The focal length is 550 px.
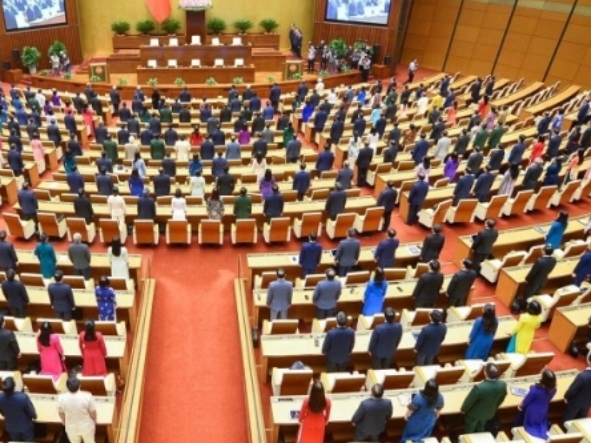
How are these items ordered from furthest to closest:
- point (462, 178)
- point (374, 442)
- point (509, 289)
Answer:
1. point (462, 178)
2. point (509, 289)
3. point (374, 442)

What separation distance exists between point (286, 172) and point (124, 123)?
14.7 feet

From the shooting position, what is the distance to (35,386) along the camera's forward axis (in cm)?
609

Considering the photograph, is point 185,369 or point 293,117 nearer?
point 185,369

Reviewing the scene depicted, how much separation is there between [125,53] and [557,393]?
18.9 metres

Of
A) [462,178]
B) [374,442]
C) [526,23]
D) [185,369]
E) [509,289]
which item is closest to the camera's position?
[374,442]

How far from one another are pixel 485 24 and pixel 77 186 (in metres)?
17.1

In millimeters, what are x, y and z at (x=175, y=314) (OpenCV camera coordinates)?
(-1983, 1458, 8712)

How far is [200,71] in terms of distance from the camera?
19.7m

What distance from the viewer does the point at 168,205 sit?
10.6m

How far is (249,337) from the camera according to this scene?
25.9ft

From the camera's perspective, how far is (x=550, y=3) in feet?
65.5

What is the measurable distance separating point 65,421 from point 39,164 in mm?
8729

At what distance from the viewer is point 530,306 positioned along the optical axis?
7.10m

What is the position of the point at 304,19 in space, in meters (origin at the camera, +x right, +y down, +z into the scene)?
(0.23, -8.93, 23.74)

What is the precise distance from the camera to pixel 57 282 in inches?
288

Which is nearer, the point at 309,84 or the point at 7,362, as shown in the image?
the point at 7,362

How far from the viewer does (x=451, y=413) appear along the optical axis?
671 cm

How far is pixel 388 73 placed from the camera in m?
22.3

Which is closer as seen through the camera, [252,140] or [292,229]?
[292,229]

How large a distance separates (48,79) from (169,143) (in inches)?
356

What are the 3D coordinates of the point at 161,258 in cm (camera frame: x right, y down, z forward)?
(-257, 67, 1011)

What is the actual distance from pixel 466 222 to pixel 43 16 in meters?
17.9
